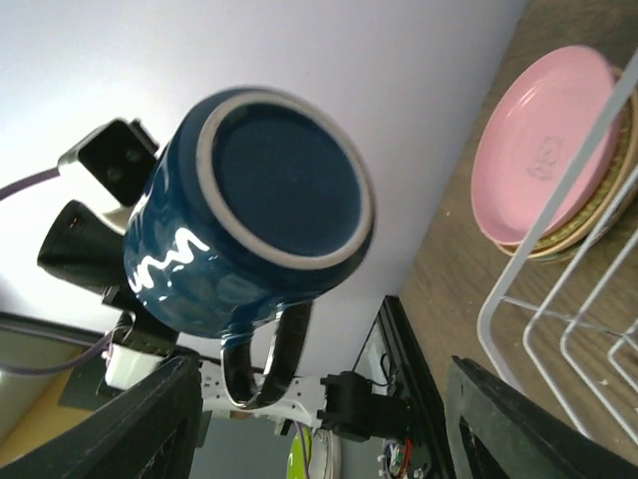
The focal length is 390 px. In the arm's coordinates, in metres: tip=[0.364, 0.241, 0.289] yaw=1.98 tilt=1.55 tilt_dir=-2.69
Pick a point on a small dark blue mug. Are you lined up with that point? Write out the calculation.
Small dark blue mug: pixel (251, 222)
Spot straight below the gripper: right of the picture
Error right in the picture: about 0.013 m (as if seen from straight overhead; perspective puts the point's pixel left of the landing spot)
Error up in the picture: about 0.045 m
Picture right, in the arm's axes = (cos(yaw), sin(yaw)) = (cos(1.98), sin(1.98)) = (-0.398, 0.917)
Picture up, in the arm's axes = (-sin(yaw), cos(yaw)) = (-0.917, -0.398)
Move = error right * picture right + error up * picture up = 0.013 * (-0.398, 0.917) + 0.045 * (-0.917, -0.398) = (-0.046, -0.006) m
Goal = tip + move = (0.364, 0.241) + (-0.046, -0.006) = (0.318, 0.235) m
Distance to move = sqrt((-0.046)^2 + (-0.006)^2) = 0.046 m
Lined up (within 0.02 m)? 0.046 >= 0.02, so no
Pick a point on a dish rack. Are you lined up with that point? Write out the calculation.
Dish rack: pixel (623, 341)
Spot straight below the gripper: right of the picture
Error right in the picture: about -0.051 m
Error up in the picture: about 0.163 m
Picture right, in the arm's axes = (cos(yaw), sin(yaw)) = (cos(1.98), sin(1.98)) = (-0.398, 0.917)
Picture up, in the arm's axes = (-sin(yaw), cos(yaw)) = (-0.917, -0.398)
Move = error right * picture right + error up * picture up = -0.051 * (-0.398, 0.917) + 0.163 * (-0.917, -0.398) = (-0.129, -0.112) m
Goal = tip + move = (0.364, 0.241) + (-0.129, -0.112) = (0.235, 0.129) m
Distance to move = sqrt((-0.129)^2 + (-0.112)^2) = 0.171 m
Lined up (within 0.02 m)? 0.171 >= 0.02, so no
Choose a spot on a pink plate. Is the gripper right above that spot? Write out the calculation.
Pink plate: pixel (539, 125)
Spot straight below the gripper: right of the picture
Error right in the picture: about 0.067 m (as if seen from straight overhead; perspective puts the point's pixel left of the landing spot)
Error up in the picture: about 0.361 m
Picture right, in the arm's axes = (cos(yaw), sin(yaw)) = (cos(1.98), sin(1.98)) = (-0.398, 0.917)
Picture up, in the arm's axes = (-sin(yaw), cos(yaw)) = (-0.917, -0.398)
Move = error right * picture right + error up * picture up = 0.067 * (-0.398, 0.917) + 0.361 * (-0.917, -0.398) = (-0.358, -0.082) m
Goal = tip + move = (0.364, 0.241) + (-0.358, -0.082) = (0.006, 0.159) m
Distance to move = sqrt((-0.358)^2 + (-0.082)^2) = 0.367 m
Lined up (within 0.02 m)? 0.367 >= 0.02, so no
